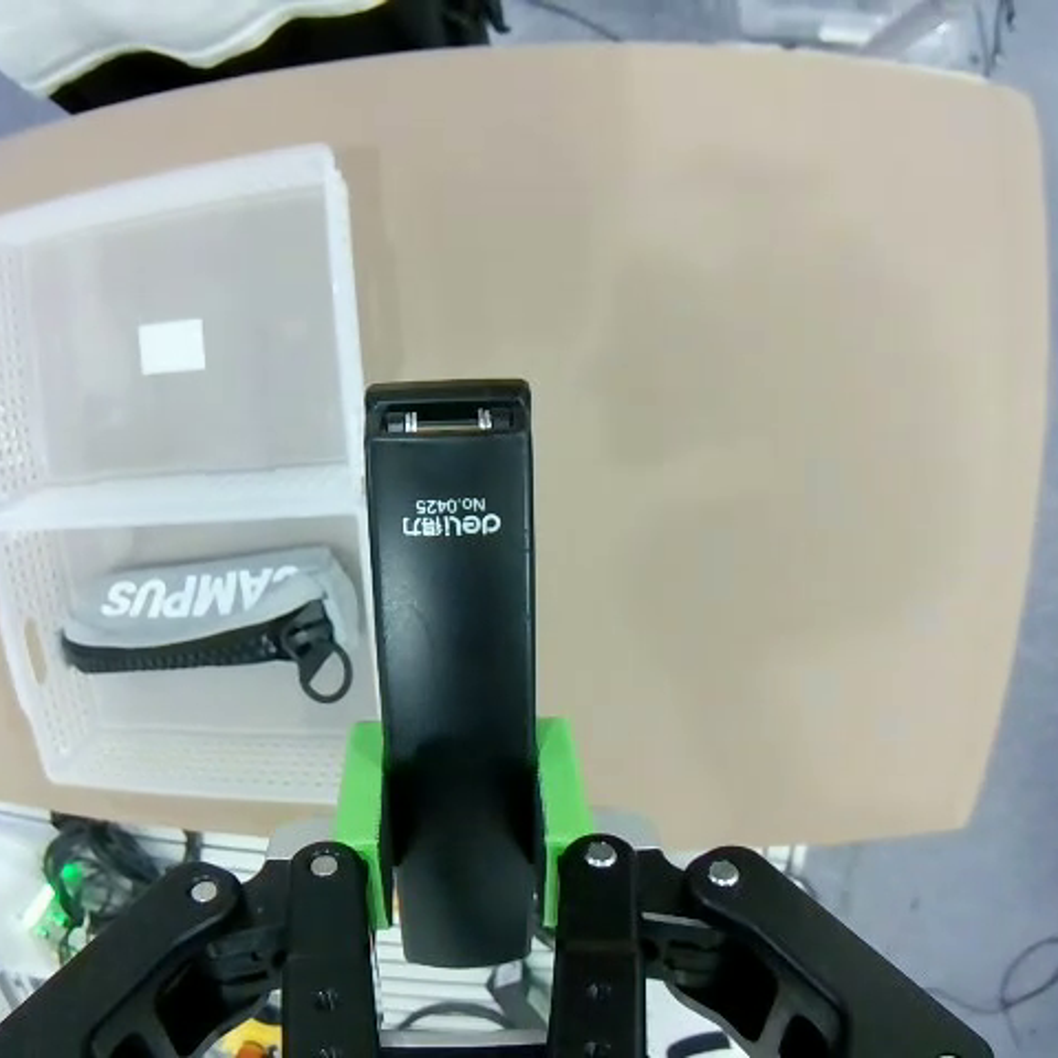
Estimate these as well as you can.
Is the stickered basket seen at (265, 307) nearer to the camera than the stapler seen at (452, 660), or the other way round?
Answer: The stapler, it seems.
